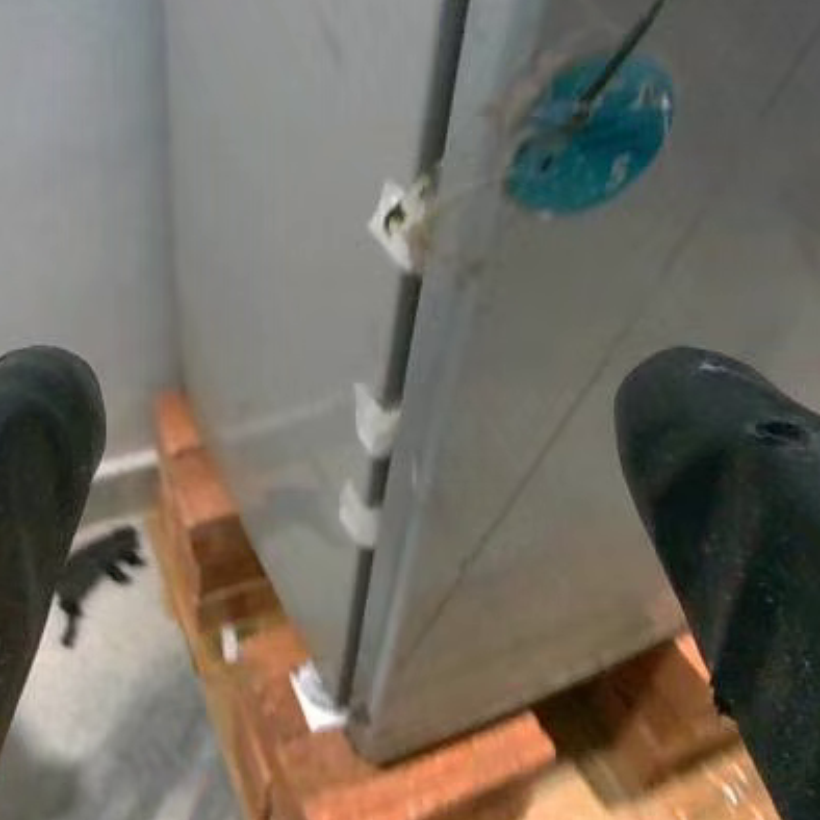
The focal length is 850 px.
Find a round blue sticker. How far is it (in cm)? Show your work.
Position in the image: (577, 161)
Opposite edges: (554, 213), (632, 57)
Apparent size = sqrt((632 - 554)^2 + (213 - 57)^2) = 174 px
Physical size: about 6.1 cm
Depth = focal length * physical size / apparent size = 850 * 6.1 / 174 = 29.8 cm
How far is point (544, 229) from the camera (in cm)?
33.0
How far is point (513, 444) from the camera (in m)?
0.42
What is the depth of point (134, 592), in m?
0.93
